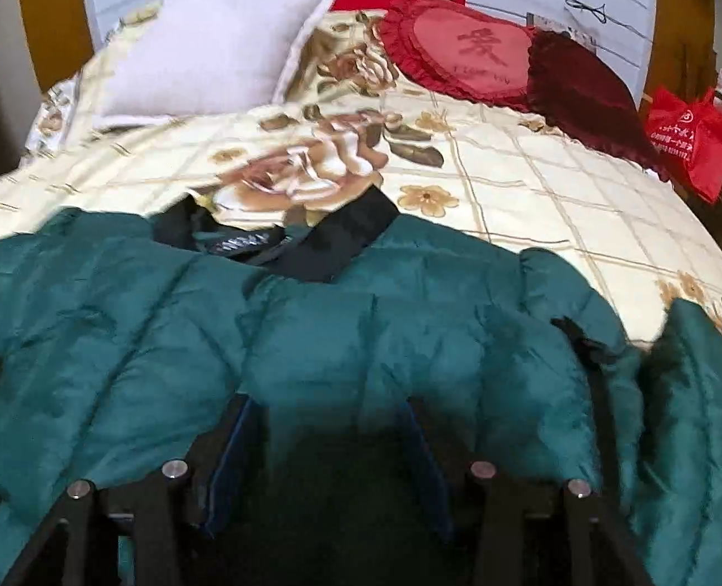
In the actual world, pixel [464, 476] is how far from pixel [139, 154], in mm? Answer in JSON. -> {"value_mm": 520}
Which lies at the greater depth: pixel [466, 136] or pixel [187, 486]? Answer in JSON. -> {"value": "pixel [466, 136]"}
How far does the camera sit from pixel [289, 246], in mm? Answer in JSON. -> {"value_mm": 190}
Find the depth of pixel [324, 391]. Measure in mm. Answer in JSON. -> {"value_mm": 116}
